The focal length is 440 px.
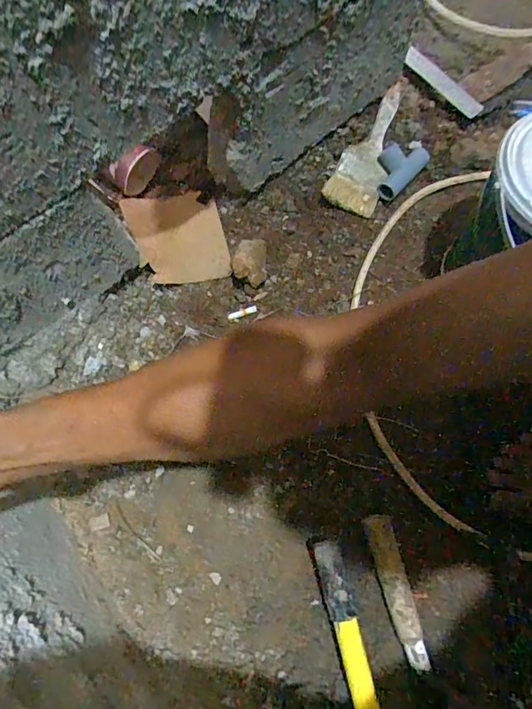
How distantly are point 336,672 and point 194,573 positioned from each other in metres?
0.191

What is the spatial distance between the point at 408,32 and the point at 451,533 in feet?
2.013

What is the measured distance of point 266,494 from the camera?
0.545 m

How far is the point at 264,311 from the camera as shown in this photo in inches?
23.86

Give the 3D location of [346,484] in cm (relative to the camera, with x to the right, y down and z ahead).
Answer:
(10.2, 16.3, 54.9)

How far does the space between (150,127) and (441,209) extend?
405 millimetres

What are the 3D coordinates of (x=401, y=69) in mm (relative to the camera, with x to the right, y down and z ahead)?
(190, -398, 610)

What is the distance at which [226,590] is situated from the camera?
51.7cm

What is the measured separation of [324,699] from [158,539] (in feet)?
0.837

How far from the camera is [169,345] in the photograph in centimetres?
61.7

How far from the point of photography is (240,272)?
1.911 ft

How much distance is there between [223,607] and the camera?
0.512 meters

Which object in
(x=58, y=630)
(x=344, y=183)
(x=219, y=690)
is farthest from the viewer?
(x=344, y=183)

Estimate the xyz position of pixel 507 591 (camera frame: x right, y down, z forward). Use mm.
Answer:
(280, 275, 506)

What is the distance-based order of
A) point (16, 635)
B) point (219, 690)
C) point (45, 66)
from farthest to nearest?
point (219, 690), point (16, 635), point (45, 66)

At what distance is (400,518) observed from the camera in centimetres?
53.7

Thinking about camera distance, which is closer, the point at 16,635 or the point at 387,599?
the point at 16,635

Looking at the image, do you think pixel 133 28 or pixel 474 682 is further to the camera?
pixel 474 682

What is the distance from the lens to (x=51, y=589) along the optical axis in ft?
1.427

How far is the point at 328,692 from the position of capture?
48.2 cm

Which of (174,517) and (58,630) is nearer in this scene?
(58,630)

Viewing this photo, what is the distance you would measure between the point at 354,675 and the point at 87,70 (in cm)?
61.2

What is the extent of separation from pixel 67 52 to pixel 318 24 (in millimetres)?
252
